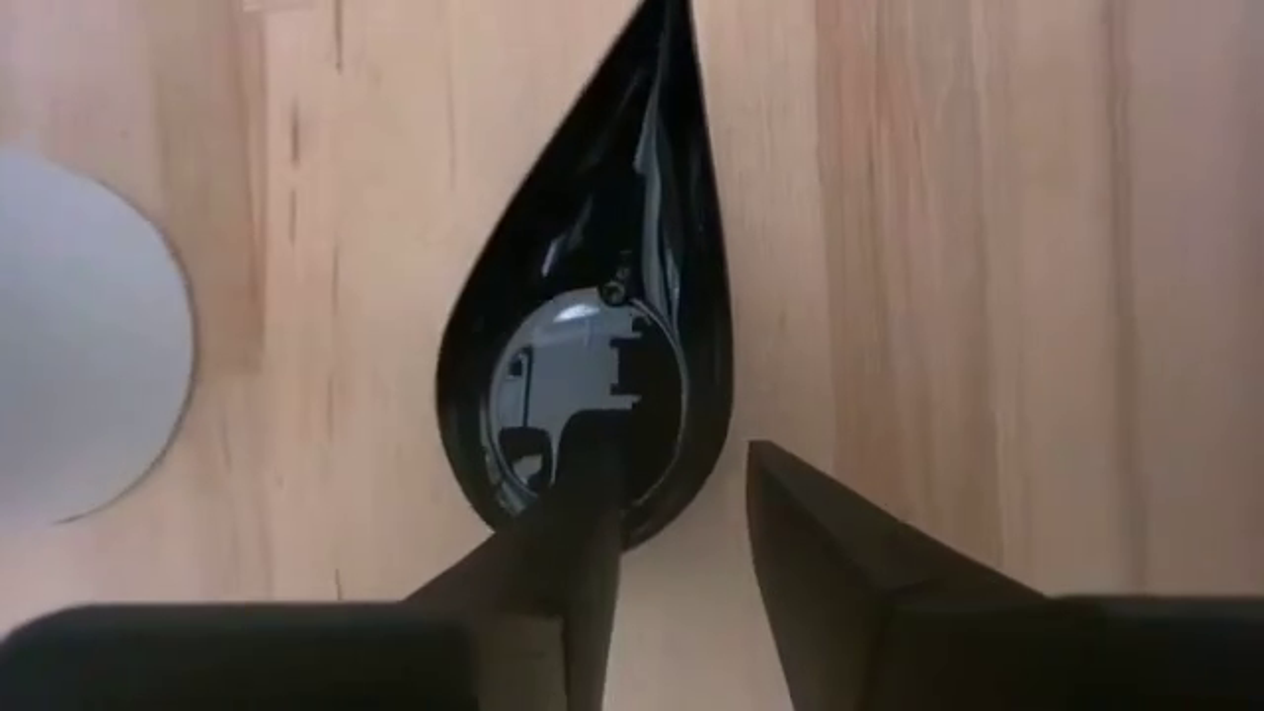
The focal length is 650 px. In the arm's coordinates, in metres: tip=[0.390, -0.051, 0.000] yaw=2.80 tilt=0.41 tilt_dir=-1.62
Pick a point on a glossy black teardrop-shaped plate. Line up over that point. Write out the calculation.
Glossy black teardrop-shaped plate: pixel (595, 336)
Where the gripper would land: (691, 469)
Gap right in the picture ~ -0.014 m
Gap up in the picture ~ 0.022 m
Picture right, in the arm's axes = (cos(yaw), sin(yaw)) = (cos(2.80), sin(2.80)) = (-0.942, 0.335)
Picture up, in the arm's axes = (-sin(yaw), cos(yaw)) = (-0.335, -0.942)
Move = gap right * picture right + gap up * picture up = -0.014 * (-0.942, 0.335) + 0.022 * (-0.335, -0.942) = (0.006, -0.025) m
Target = tip + move = (0.390, -0.051) + (0.006, -0.025) = (0.396, -0.076) m
Distance to move = sqrt(0.006**2 + (-0.025)**2) = 0.026 m
Lined up to begin with (within 0.02 m)? 0.026 >= 0.02, so no
